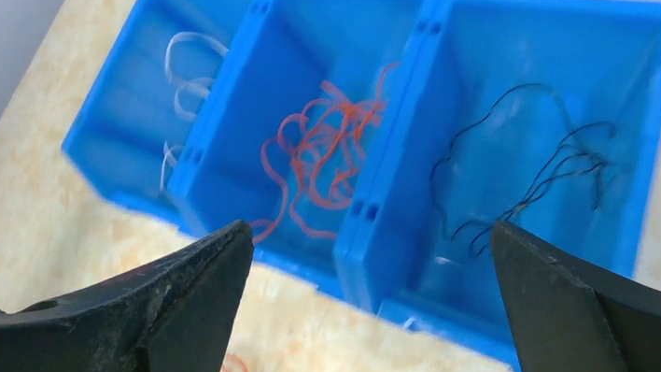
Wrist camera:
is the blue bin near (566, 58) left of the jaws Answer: No.
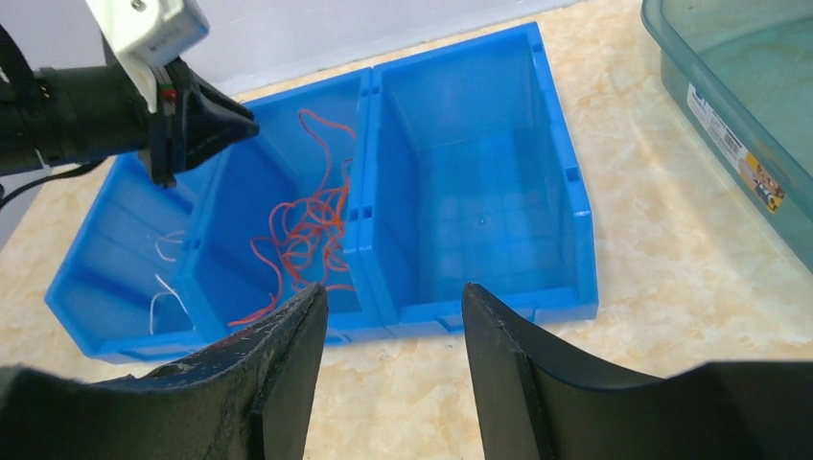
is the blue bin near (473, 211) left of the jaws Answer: No.
